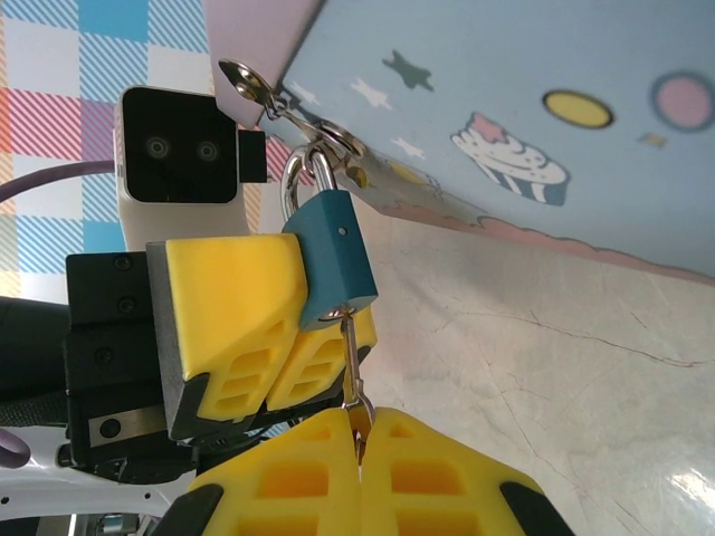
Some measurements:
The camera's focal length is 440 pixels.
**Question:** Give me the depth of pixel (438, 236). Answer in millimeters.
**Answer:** 263 mm.

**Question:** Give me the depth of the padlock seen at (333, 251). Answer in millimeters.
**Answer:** 95 mm.

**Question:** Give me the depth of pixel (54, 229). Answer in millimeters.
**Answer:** 641 mm.

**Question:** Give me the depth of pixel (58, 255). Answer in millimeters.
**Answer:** 651 mm.

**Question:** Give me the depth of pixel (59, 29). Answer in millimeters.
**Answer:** 589 mm.

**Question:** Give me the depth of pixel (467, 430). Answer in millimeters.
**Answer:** 219 mm.

